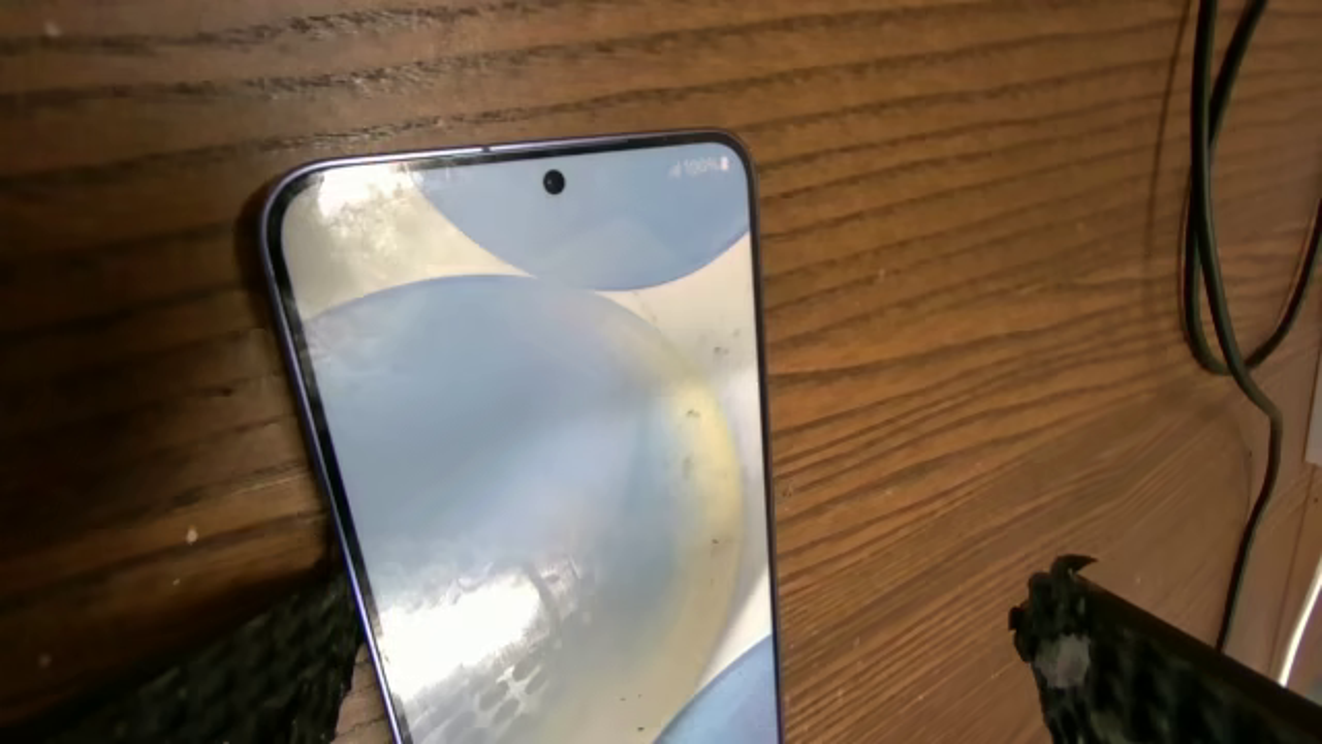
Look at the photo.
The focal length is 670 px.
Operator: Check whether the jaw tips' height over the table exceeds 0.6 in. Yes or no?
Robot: yes
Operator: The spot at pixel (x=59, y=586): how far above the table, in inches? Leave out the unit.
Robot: 0.0
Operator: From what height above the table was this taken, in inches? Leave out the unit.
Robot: 3.9
